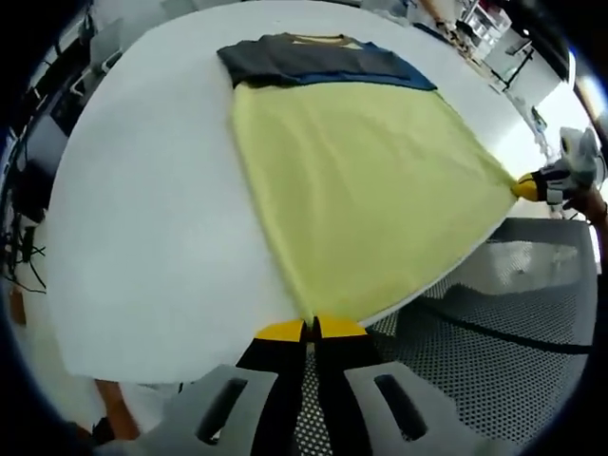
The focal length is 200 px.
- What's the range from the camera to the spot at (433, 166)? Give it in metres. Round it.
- 0.18 m
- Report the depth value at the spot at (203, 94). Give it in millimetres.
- 172 mm
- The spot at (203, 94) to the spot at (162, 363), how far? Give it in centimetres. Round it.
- 27 cm
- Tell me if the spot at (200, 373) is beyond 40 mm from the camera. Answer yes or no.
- yes
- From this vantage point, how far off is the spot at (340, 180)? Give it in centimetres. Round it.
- 16 cm
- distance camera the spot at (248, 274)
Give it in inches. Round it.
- 5 in
